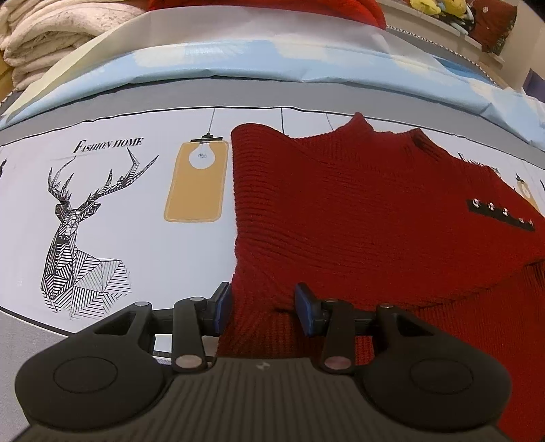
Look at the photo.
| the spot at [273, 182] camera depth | 21.6 cm. |
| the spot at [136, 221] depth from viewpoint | 23.2 cm. |
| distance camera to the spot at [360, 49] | 45.0 cm. |
